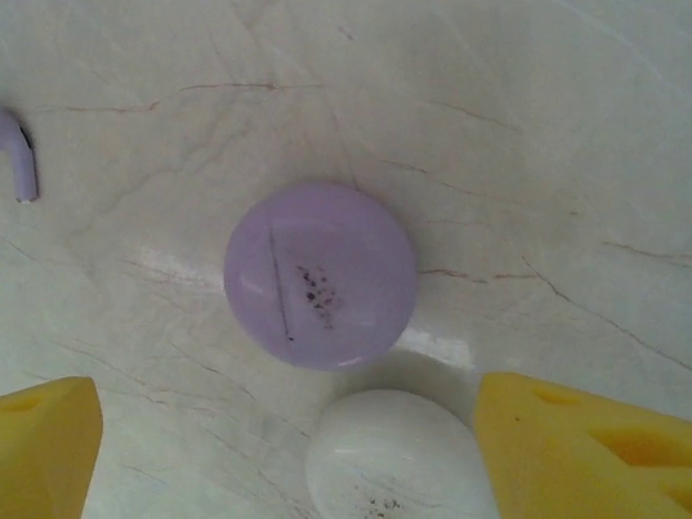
What is the round purple charging case seen at 320,274's position relative to the fingertips, in the tool frame in metres? Reply in plain English.
Answer: Head 0.008 m to the right, 0.007 m up and 0.032 m forward.
